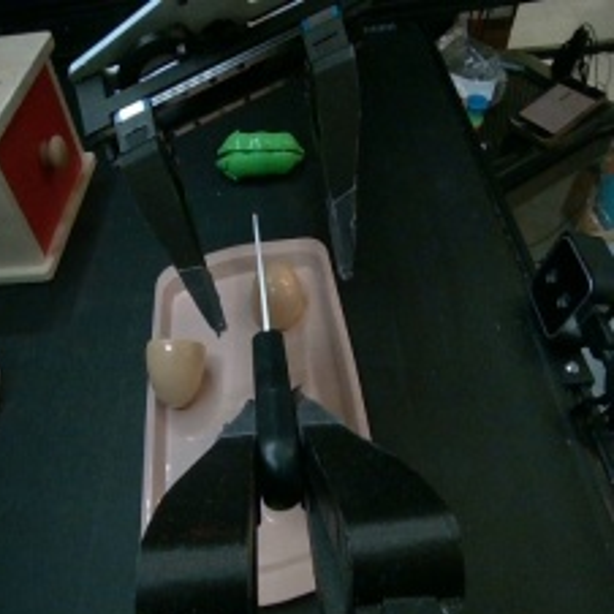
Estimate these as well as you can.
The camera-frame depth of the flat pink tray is 12.0 inches.
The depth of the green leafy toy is 16.1 inches.
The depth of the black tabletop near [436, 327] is 12.4 inches.
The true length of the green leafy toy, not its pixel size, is 3.2 inches.
